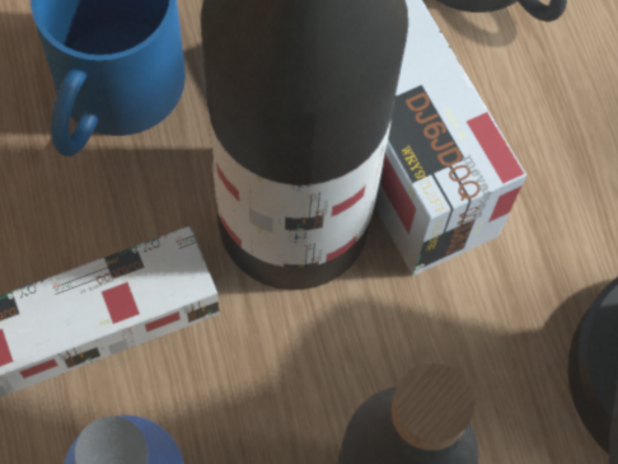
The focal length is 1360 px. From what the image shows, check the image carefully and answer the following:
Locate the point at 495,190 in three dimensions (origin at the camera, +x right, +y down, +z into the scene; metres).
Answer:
(0.095, -0.022, 0.703)

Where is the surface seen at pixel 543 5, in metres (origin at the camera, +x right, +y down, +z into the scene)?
(0.139, -0.134, 0.810)

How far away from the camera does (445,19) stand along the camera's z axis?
2.755 ft

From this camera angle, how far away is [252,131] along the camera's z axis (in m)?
0.588

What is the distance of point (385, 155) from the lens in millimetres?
723

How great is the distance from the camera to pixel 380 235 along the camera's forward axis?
788 mm

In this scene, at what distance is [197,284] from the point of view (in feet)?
2.405

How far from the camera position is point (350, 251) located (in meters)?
0.750

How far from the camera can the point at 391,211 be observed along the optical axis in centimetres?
76.3

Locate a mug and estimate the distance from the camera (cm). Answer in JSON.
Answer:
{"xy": [108, 17], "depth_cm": 82.2}

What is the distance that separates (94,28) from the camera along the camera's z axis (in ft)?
2.710

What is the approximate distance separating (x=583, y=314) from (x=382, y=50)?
0.917ft
